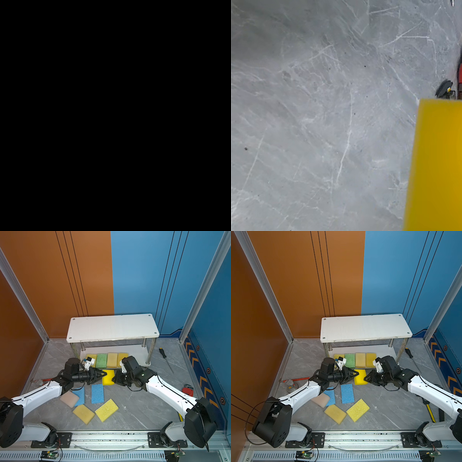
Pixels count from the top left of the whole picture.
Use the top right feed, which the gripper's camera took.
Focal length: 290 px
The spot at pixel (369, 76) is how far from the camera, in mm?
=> 346 mm
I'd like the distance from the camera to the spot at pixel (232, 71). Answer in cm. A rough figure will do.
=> 23 cm
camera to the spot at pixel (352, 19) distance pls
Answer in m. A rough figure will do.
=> 0.32 m
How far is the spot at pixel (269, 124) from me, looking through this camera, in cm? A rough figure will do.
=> 26 cm
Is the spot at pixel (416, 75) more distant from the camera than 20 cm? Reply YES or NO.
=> YES
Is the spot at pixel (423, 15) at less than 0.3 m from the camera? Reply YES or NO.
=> NO
